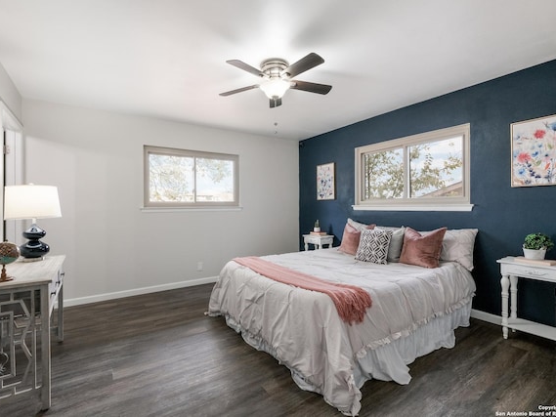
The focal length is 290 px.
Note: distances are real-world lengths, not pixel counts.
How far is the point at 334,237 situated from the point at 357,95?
2.35 m

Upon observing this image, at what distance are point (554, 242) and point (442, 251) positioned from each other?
882 millimetres

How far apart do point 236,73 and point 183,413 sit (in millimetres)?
2727

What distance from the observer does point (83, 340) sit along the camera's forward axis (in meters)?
2.62

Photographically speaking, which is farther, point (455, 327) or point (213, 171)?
point (213, 171)

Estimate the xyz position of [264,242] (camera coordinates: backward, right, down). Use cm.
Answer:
(-517, -25, 61)

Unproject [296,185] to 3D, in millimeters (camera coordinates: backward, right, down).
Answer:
(-5620, 351, -453)

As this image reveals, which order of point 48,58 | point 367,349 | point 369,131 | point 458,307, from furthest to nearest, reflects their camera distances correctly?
1. point 369,131
2. point 458,307
3. point 48,58
4. point 367,349

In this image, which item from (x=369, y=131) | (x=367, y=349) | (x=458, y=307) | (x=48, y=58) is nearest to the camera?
(x=367, y=349)

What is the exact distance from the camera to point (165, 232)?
4175mm

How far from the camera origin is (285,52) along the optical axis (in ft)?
7.75

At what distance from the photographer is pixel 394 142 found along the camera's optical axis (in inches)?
157

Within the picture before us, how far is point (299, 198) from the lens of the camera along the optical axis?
18.6ft

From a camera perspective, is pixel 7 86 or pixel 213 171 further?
pixel 213 171

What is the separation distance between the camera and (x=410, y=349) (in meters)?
2.33

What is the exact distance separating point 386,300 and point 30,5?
3135 millimetres

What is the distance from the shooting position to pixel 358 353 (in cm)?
195

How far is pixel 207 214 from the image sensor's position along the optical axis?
15.0 feet

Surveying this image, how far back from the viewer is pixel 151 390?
76.0 inches

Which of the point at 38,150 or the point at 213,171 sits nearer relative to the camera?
the point at 38,150

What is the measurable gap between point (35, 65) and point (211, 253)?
3.10m

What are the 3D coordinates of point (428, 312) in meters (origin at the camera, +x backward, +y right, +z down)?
(-2.49, 1.26, 0.87)

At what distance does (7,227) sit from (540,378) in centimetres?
503
